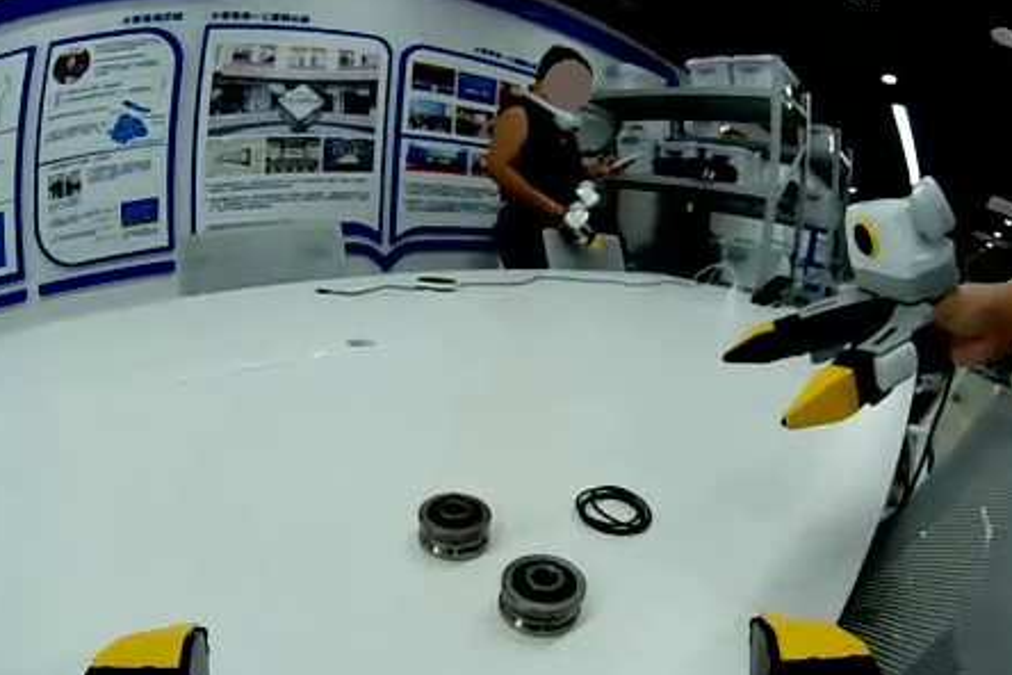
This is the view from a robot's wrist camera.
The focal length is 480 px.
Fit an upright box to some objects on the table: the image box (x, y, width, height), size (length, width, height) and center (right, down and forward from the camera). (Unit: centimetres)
1. black metal pulley wheel: [499, 554, 87, 82]; [3.8, 3.5, 2.1]; [1.8, 12.4, 20.8] cm

